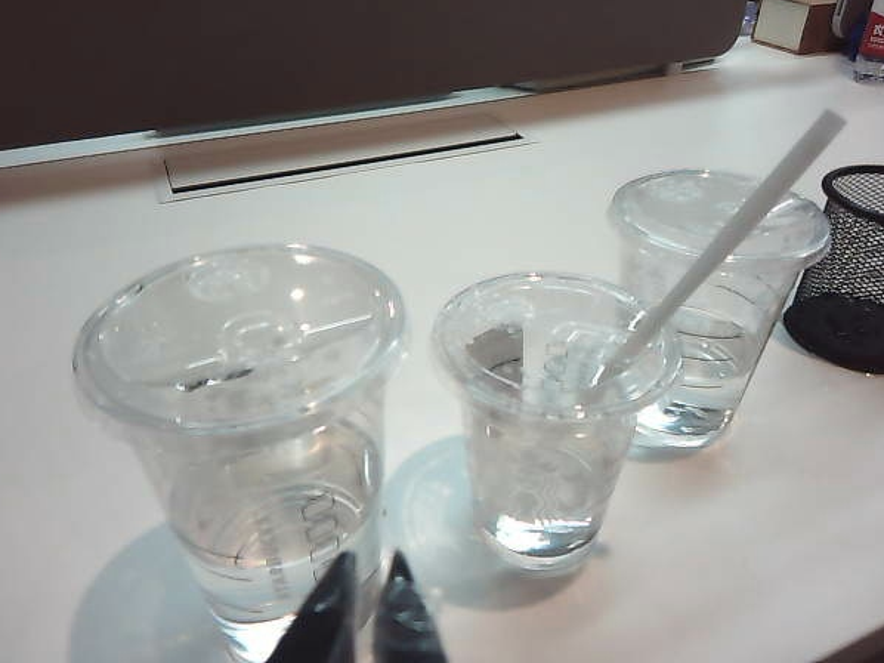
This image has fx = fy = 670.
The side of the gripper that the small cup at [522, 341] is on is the right.
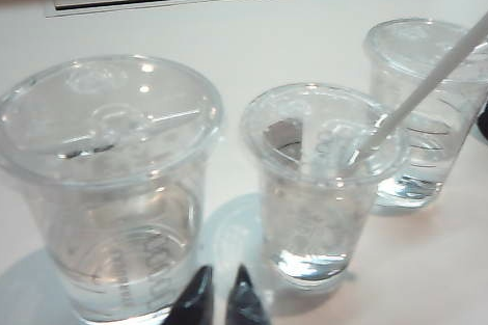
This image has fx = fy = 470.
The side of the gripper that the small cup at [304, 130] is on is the right.
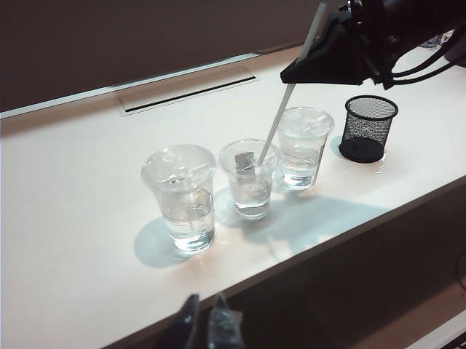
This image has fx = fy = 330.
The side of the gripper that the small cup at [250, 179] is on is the right.
